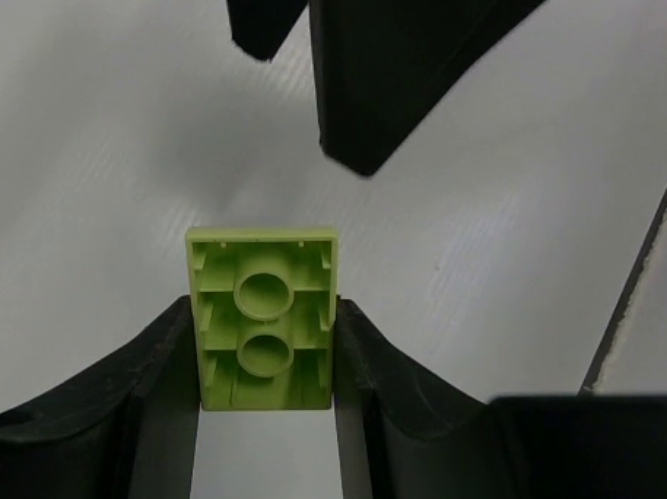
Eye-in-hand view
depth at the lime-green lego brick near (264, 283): 12.5 centimeters.
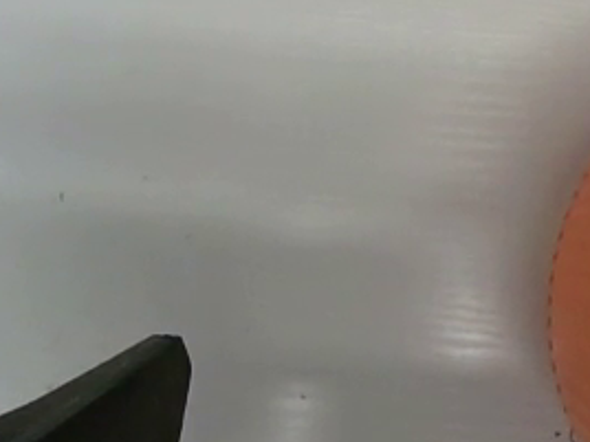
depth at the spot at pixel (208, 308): 24.5 centimeters.
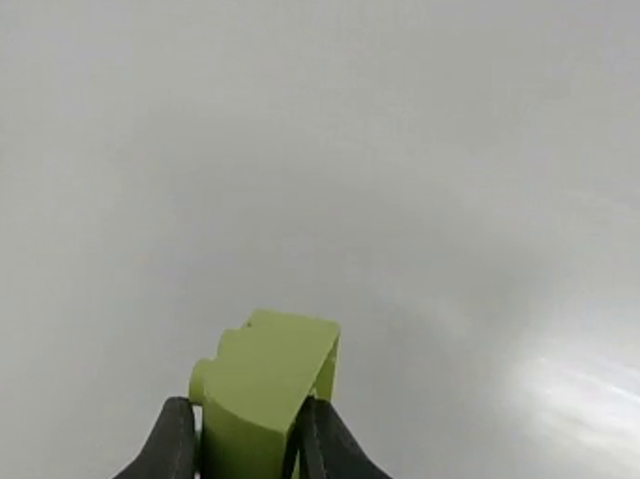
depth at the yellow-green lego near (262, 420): 11.5 centimeters.
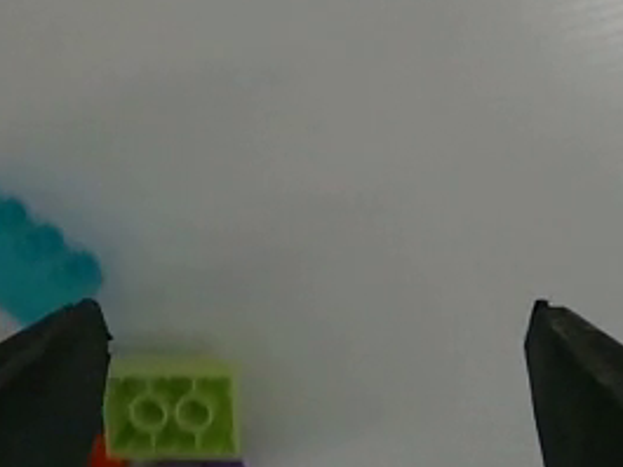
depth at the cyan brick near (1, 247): 30.6 centimeters.
